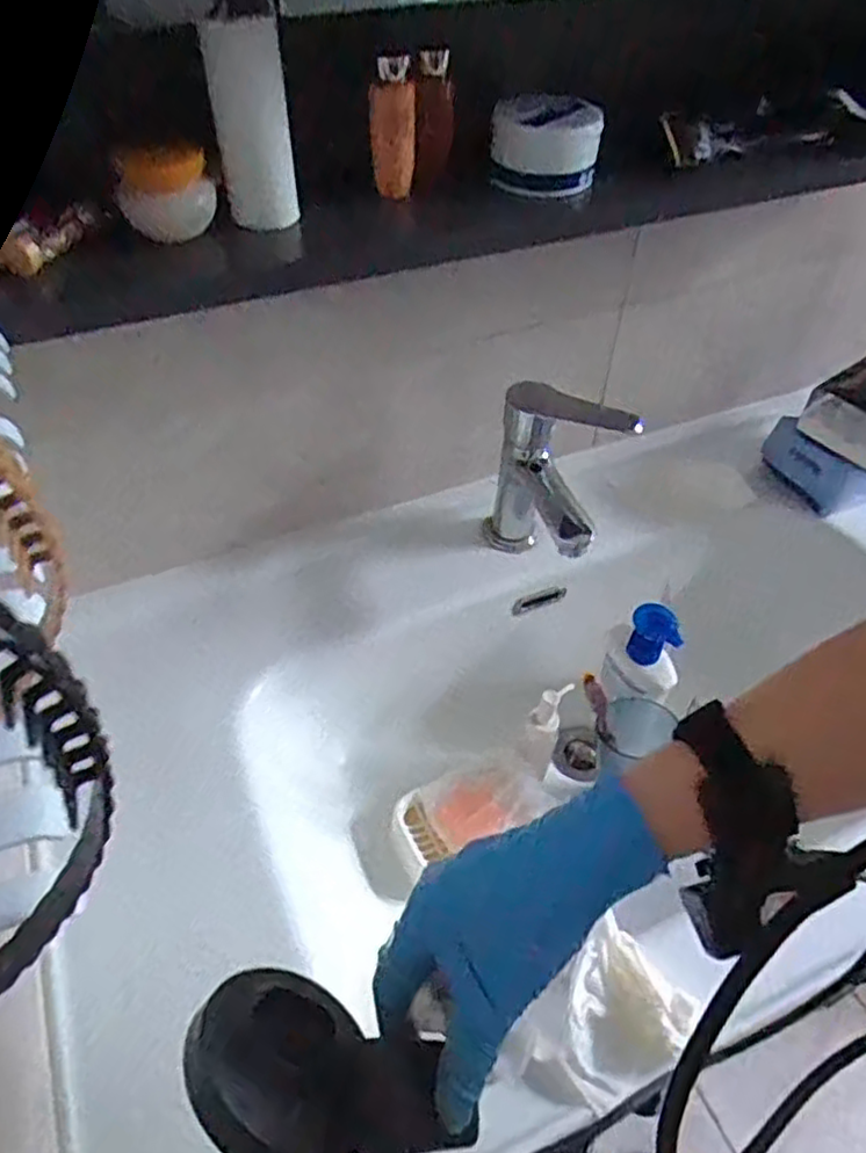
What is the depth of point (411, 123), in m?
0.457
